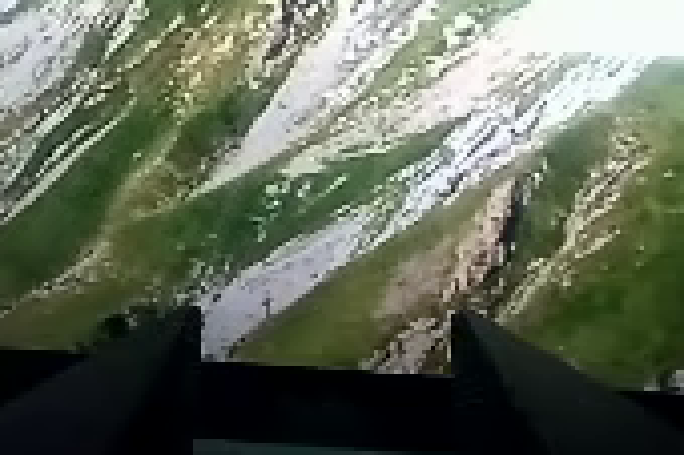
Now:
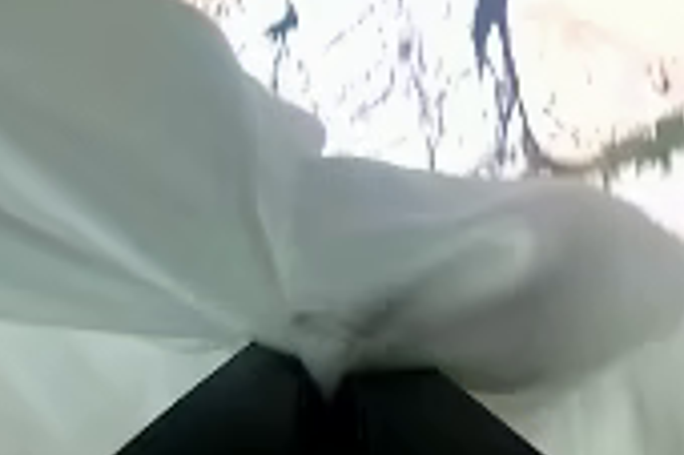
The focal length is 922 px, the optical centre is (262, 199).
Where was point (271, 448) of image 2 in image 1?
on the gripper
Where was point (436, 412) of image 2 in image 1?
on the gripper
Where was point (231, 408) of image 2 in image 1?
on the gripper
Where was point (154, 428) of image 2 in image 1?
on the gripper
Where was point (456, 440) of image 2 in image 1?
on the gripper
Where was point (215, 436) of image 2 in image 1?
on the gripper
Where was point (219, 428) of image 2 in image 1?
on the gripper
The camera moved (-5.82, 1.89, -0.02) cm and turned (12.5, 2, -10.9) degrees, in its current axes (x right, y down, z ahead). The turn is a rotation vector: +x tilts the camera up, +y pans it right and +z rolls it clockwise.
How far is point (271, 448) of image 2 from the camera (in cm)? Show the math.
Match in image 1: it moves with the camera, so can't triangulate
Depth by eye ≈ 11.2 cm
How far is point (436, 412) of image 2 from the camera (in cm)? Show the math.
Match in image 1: it moves with the camera, so can't triangulate
Depth by eye ≈ 11.9 cm
